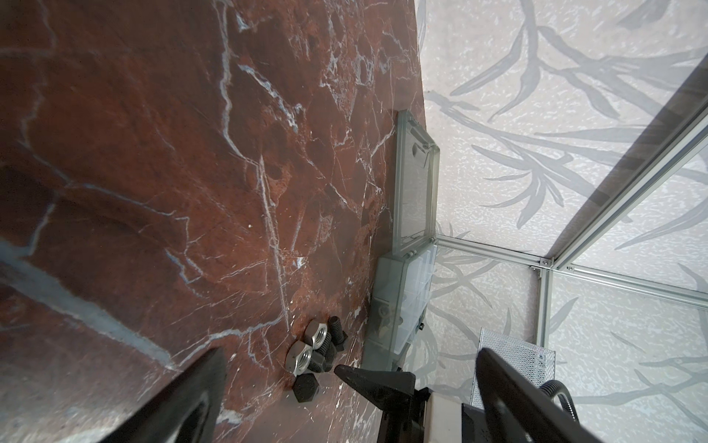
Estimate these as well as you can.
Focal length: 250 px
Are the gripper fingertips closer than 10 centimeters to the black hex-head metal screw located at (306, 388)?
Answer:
No
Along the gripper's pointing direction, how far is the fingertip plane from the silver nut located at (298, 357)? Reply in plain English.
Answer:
In the pointing direction, the distance still to close between the jaws and the silver nut located at (298, 357) is 86 millimeters.
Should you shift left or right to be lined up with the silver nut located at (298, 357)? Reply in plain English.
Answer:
From the hand's current position, the silver nut located at (298, 357) is to the left.
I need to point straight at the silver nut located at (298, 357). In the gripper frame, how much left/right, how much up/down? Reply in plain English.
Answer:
To line the gripper up with the silver nut located at (298, 357) in its own frame, it should move 46 millimeters left and 113 millimeters down.
